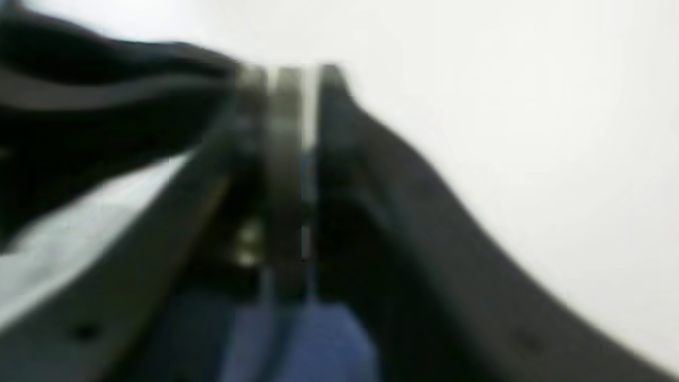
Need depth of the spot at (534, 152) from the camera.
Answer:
12.5 inches.
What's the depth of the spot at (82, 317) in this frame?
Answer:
2.4 inches.
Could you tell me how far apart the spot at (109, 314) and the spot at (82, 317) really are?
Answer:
0.1 inches.
